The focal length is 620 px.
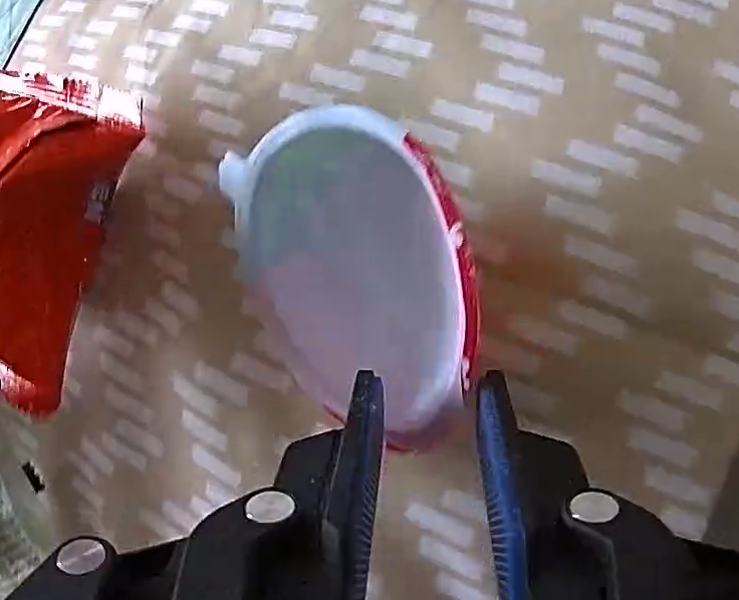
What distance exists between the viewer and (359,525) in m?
0.082

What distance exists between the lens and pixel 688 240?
12.1cm

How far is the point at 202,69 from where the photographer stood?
16.8cm

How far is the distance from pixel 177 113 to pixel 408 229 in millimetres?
91

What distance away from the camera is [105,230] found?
17.2 cm

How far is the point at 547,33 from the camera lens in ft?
0.447

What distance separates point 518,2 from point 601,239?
0.211 ft

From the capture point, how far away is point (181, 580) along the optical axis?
66 mm

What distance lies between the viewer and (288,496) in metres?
0.083

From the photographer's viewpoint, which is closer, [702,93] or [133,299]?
[702,93]

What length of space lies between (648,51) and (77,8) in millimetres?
196

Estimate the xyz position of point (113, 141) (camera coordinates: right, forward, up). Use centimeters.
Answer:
(-6.7, 14.8, 3.9)

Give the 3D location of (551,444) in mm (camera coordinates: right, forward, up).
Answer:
(29, 95, -24)

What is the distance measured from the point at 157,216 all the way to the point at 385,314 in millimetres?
82

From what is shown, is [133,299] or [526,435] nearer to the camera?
[526,435]

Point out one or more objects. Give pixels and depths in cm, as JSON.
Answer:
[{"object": "lidded cup", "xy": [351, 250], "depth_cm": 12.2}]

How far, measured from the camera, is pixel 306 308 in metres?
0.129

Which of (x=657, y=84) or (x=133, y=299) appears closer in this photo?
(x=657, y=84)
